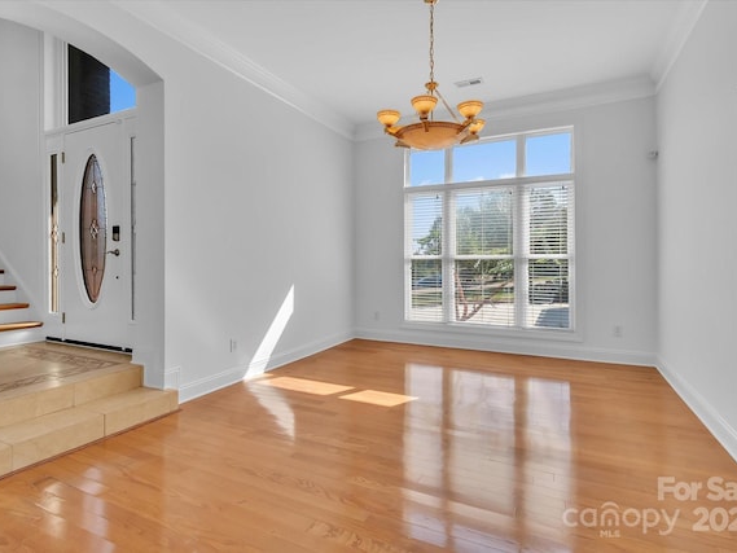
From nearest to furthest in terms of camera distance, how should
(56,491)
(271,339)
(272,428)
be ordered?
(56,491)
(272,428)
(271,339)

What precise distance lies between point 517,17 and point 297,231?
10.3ft

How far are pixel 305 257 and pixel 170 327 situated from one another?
6.82 feet

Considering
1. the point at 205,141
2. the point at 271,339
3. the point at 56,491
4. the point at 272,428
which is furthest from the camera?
the point at 271,339

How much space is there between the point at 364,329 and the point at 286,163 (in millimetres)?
2717

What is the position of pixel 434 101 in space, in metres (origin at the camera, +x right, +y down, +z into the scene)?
(0.43, -1.14, 2.68)

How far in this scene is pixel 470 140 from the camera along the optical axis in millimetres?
3084

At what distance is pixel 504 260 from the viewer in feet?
17.5

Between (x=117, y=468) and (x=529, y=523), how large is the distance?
2.26 m

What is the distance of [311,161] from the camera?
17.5ft

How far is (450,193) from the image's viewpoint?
5.68 meters

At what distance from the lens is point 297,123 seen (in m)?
5.06

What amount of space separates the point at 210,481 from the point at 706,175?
152 inches

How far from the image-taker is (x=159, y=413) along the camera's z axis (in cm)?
322

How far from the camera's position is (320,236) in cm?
554

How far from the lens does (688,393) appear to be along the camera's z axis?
337cm

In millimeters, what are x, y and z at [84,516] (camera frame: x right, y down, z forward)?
(-1326, 1121, 1958)

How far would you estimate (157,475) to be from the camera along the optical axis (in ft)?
7.61

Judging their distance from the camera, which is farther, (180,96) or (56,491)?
(180,96)

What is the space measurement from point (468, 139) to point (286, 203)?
2.51m

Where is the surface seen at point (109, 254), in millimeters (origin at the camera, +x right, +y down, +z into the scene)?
(-2453, -209, 3962)

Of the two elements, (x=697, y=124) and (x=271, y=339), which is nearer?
(x=697, y=124)
